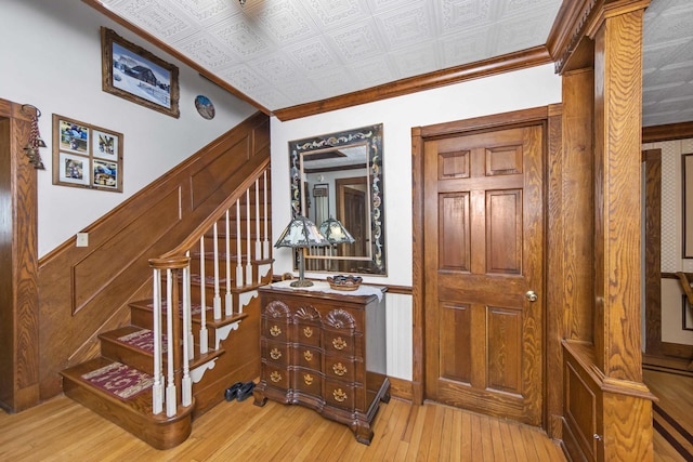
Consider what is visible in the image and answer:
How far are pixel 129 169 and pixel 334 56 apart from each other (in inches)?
88.8

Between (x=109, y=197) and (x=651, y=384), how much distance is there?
5000 mm

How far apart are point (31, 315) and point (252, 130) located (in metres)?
3.09

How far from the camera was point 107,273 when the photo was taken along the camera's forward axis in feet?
8.05

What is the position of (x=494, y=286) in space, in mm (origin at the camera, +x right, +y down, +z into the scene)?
(1026, 383, 1911)

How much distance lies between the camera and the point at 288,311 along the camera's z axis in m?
1.98

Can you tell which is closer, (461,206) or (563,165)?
(563,165)

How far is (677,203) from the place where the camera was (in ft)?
9.03

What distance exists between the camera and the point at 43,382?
6.77ft

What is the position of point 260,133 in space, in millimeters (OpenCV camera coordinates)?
(-1311, -1485, 4195)

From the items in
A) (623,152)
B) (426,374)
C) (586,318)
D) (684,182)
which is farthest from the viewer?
(684,182)

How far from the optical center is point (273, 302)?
80.1 inches

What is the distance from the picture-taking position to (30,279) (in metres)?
2.02

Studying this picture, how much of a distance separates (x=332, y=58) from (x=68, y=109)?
2235 millimetres

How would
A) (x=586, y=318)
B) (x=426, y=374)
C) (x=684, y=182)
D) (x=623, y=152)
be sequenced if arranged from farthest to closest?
(x=684, y=182) > (x=426, y=374) > (x=586, y=318) > (x=623, y=152)

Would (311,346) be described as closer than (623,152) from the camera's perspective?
No

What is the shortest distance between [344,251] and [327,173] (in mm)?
694

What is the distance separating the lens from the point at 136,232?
2.67 metres

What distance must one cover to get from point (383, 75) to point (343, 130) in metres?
0.52

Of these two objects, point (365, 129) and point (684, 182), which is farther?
point (684, 182)

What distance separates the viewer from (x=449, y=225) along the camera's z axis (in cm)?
204

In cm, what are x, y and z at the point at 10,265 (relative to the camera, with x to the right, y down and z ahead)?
(-240, 25, 197)

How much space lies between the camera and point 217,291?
2.12 m
